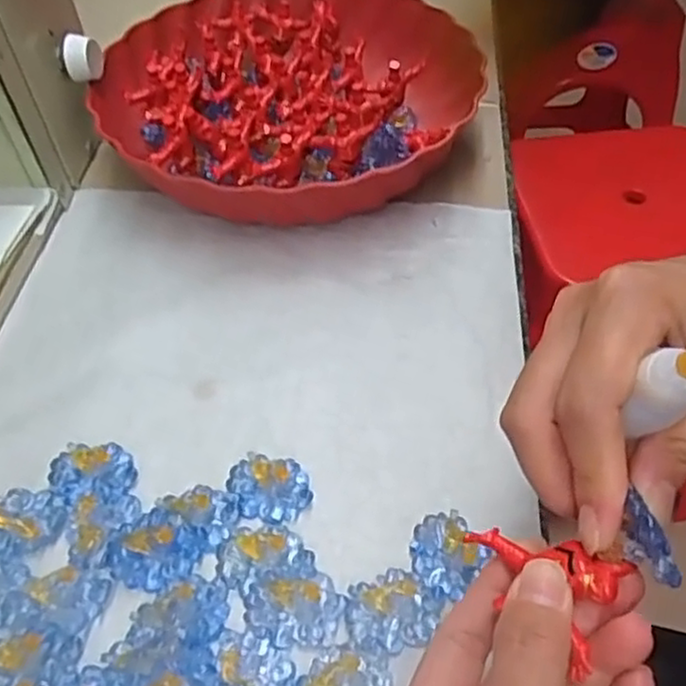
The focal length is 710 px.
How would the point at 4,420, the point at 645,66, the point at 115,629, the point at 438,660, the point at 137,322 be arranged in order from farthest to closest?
the point at 645,66 > the point at 137,322 > the point at 4,420 > the point at 115,629 > the point at 438,660

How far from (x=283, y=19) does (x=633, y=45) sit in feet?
2.501

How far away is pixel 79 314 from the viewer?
390 millimetres

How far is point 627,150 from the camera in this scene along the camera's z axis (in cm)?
86.8

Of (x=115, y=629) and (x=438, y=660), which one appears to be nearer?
(x=438, y=660)

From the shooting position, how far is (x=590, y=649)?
0.189m

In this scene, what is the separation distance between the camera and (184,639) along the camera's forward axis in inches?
10.40

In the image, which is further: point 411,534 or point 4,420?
point 4,420

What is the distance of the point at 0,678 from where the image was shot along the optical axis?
0.863 ft

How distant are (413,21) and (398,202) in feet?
0.525

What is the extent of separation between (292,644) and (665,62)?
43.24 inches

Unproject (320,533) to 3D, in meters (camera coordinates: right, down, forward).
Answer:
(-0.010, 0.081, 0.300)

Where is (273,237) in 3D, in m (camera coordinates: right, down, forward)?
(-0.040, -0.062, 0.423)

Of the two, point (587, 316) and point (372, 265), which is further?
point (372, 265)

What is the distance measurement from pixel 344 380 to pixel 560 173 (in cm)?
62.2

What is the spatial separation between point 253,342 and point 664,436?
0.735 feet

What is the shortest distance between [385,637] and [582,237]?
70.4 centimetres

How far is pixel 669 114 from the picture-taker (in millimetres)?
1165

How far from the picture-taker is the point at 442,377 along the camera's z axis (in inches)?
13.76

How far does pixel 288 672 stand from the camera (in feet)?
0.860

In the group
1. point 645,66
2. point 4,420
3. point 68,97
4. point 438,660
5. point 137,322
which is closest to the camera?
point 438,660

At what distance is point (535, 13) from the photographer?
3.368ft

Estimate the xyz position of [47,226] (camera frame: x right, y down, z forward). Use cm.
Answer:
(-17.0, -6.7, 42.4)
